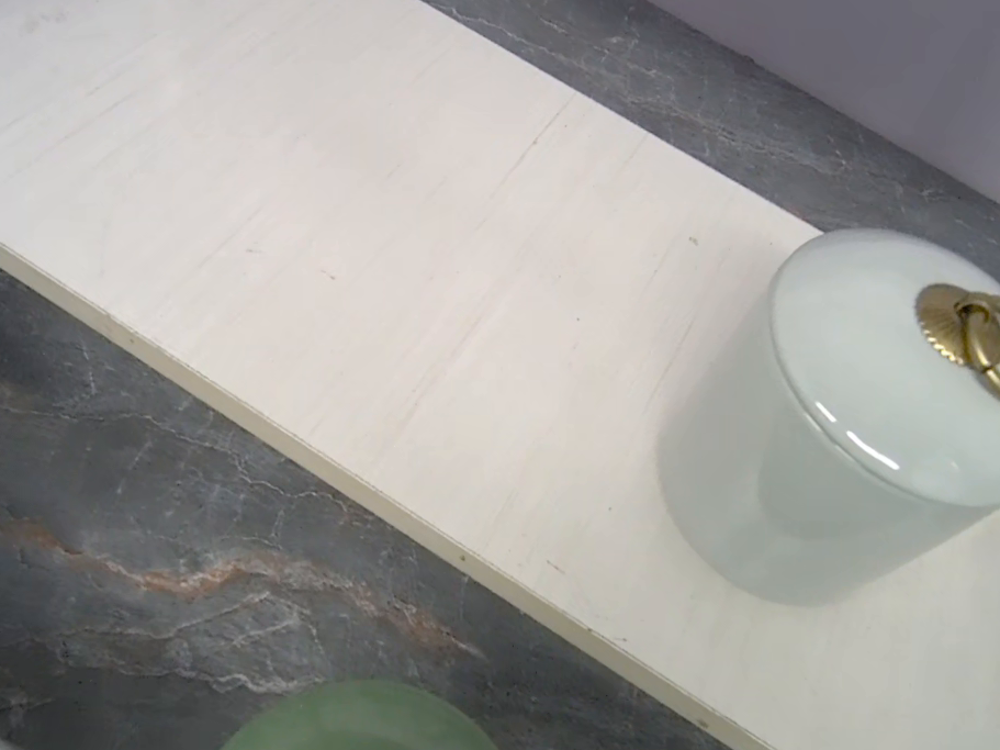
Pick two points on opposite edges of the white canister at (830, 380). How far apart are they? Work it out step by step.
Actual size: about 7.1 cm
Edges: (774, 278), (924, 550)
Size in pixels = sqrt((924 - 774)^2 + (550 - 278)^2) = 311 px
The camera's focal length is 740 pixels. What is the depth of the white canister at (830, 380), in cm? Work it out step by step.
Depth = focal length * actual size / size in pixels = 740 * 7.1 / 311 = 16.9 cm
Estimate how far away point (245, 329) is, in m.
0.23
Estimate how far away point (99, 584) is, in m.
0.25
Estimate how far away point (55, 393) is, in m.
0.28
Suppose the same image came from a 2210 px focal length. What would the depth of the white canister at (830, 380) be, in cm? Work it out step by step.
Depth = focal length * actual size / size in pixels = 2210 * 7.1 / 311 = 50.5 cm
